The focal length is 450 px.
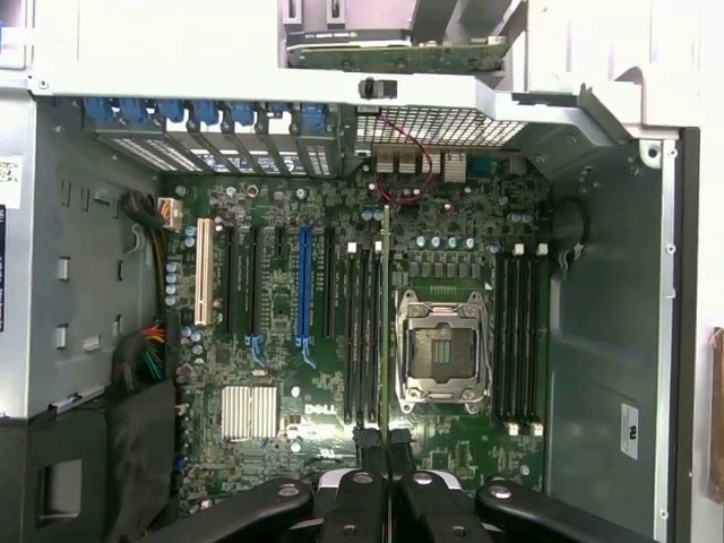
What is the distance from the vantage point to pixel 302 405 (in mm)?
370

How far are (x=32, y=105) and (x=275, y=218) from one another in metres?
0.181

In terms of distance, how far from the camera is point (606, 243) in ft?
0.975

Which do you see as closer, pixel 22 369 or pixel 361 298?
pixel 22 369

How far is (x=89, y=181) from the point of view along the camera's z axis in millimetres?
272

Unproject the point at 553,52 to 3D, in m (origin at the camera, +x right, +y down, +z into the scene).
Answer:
(0.174, -0.202, 0.398)

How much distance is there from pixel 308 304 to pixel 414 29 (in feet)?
0.833

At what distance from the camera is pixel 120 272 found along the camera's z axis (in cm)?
31.2

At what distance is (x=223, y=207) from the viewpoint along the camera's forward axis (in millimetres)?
370

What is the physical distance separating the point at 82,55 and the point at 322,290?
294 mm

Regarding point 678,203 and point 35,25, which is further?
point 35,25

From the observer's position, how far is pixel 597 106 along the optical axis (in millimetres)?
235

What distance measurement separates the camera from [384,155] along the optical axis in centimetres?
35.6

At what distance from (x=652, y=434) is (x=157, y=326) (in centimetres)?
33.7

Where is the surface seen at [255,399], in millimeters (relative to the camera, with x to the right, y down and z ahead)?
(-86, 101, 363)

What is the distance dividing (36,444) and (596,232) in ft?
1.184

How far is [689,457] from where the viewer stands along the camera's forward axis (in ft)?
0.742

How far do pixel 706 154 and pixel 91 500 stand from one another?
14.93 inches

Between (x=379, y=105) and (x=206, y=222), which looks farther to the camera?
(x=206, y=222)

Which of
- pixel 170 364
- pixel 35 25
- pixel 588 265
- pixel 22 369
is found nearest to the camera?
pixel 22 369

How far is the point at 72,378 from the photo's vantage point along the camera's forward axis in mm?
258

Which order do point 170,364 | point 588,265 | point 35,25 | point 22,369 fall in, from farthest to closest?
point 35,25
point 170,364
point 588,265
point 22,369

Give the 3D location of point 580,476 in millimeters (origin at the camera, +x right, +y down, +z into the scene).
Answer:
(160, 146, 321)
